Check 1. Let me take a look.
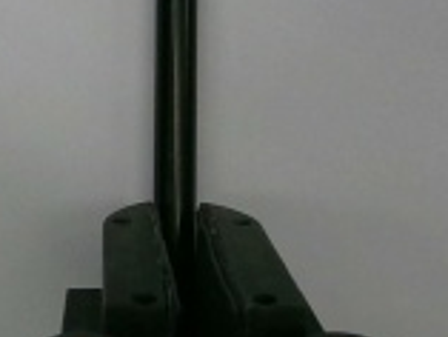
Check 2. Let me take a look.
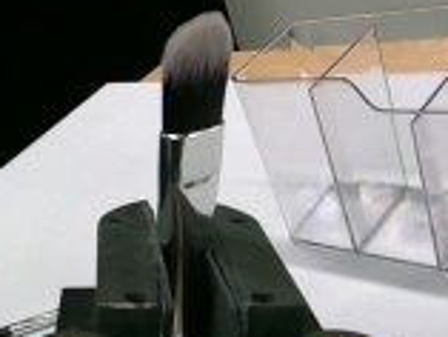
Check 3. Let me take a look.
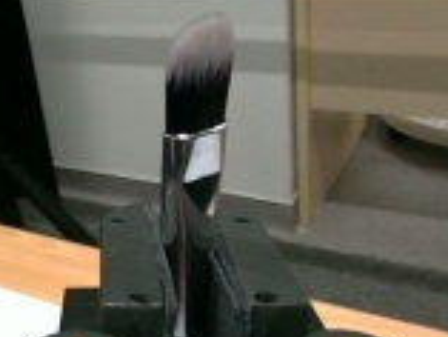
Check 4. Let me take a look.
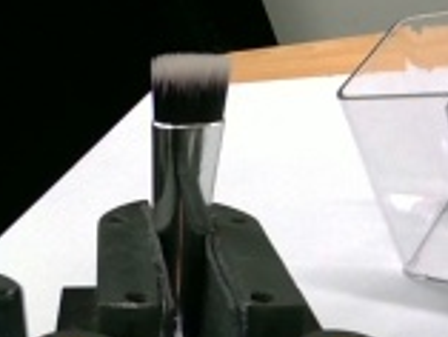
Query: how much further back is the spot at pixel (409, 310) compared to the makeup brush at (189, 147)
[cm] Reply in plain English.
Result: It's 19.2 centimetres farther away.
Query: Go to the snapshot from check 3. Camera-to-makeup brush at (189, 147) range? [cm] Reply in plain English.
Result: 9.2 centimetres.
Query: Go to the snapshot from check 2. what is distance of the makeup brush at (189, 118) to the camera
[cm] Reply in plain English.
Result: 9.0 centimetres from the camera.
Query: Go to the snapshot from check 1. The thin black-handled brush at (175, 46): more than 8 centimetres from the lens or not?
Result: Yep.
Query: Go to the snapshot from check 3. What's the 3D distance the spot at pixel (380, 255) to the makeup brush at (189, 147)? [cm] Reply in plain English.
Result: That's roughly 144.5 centimetres.
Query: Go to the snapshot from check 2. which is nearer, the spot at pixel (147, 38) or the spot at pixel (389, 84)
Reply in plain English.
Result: The spot at pixel (389, 84) is in front.
